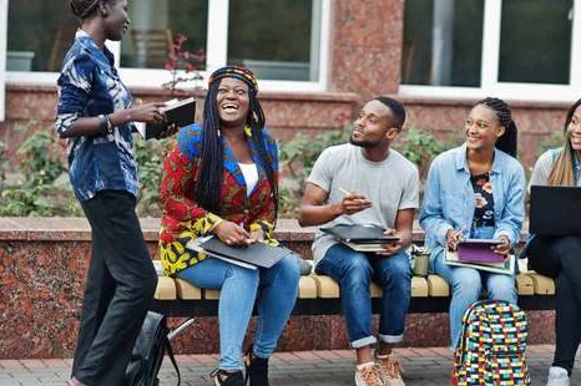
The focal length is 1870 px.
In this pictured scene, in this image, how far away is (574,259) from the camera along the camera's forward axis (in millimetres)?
9901

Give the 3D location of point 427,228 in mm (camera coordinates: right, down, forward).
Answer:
(749, 195, 10281)

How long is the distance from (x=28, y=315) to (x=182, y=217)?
140cm

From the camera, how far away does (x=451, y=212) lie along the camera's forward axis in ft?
33.5

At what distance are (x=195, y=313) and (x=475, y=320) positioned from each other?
4.65ft

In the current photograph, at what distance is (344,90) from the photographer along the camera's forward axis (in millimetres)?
17375

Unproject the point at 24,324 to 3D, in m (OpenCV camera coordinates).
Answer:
(-1.45, 0.72, 10.20)

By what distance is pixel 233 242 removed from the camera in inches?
357

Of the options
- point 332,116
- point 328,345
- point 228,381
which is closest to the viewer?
point 228,381

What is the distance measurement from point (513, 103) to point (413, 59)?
1211 mm

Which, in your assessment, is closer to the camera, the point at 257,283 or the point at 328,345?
the point at 257,283

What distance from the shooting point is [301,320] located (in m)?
11.0

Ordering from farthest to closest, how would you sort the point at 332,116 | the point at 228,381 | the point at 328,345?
the point at 332,116 > the point at 328,345 > the point at 228,381

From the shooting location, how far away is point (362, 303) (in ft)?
31.1

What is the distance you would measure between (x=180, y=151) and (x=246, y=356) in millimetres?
1156

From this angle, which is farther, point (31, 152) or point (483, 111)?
point (31, 152)

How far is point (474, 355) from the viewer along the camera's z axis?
944 cm

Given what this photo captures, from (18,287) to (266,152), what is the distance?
163 centimetres

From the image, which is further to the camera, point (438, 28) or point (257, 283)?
point (438, 28)

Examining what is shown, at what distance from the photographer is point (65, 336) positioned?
10.3 metres

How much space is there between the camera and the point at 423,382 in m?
10.2

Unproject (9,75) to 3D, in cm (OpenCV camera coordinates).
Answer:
(-251, -105, 1669)

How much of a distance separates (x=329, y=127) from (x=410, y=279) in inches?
293
